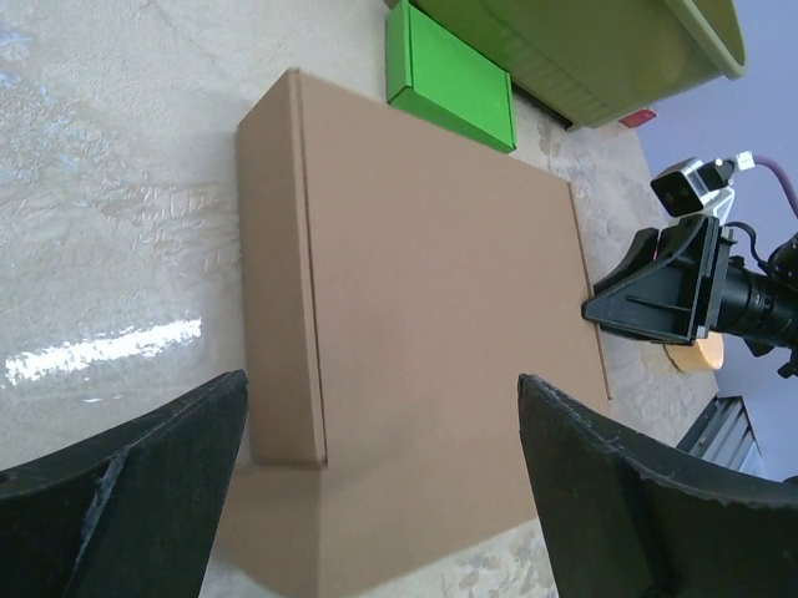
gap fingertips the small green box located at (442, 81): 302 millimeters
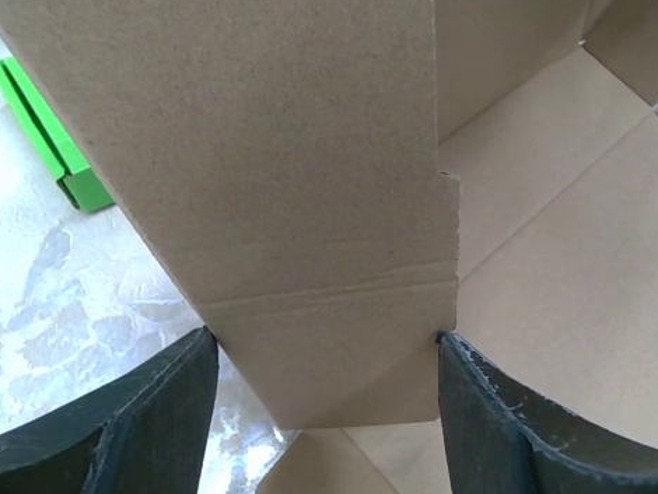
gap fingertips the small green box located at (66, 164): 155 millimeters
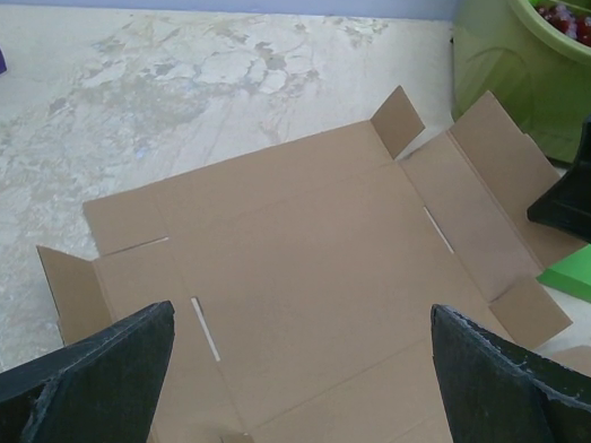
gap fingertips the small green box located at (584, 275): 407 millimeters
